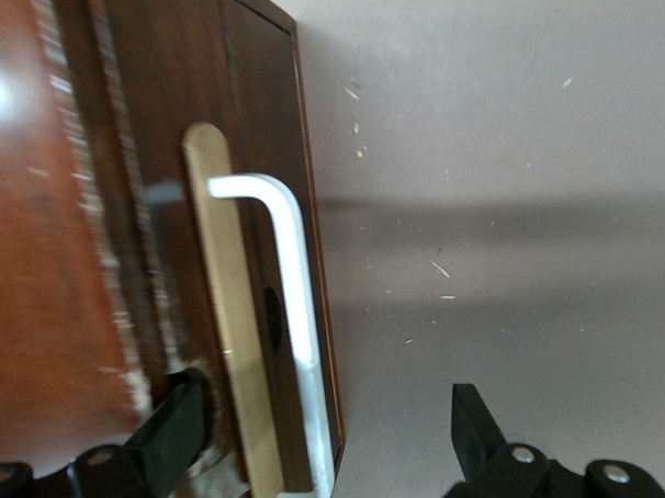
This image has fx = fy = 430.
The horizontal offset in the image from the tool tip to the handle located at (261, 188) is 1.0 inches to the left.
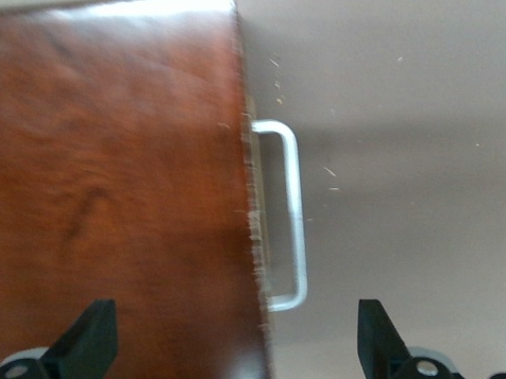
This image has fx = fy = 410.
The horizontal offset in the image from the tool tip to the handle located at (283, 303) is 1.4 inches to the right.
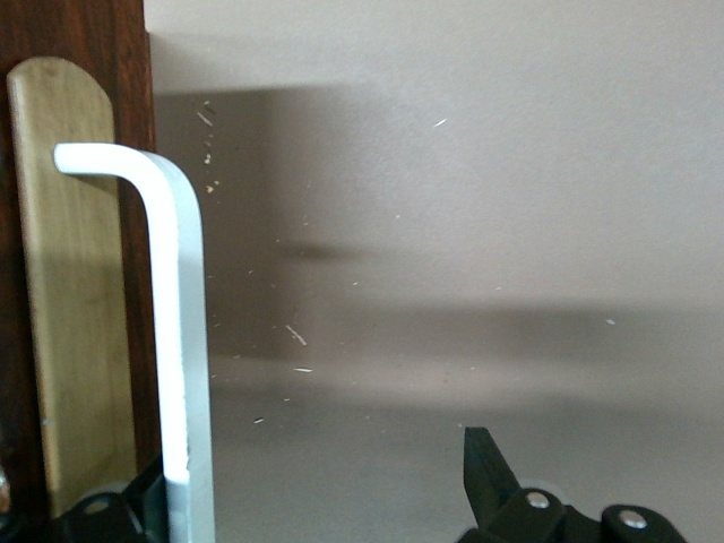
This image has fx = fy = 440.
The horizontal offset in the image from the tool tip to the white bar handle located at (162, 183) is 1.5 inches to the left.
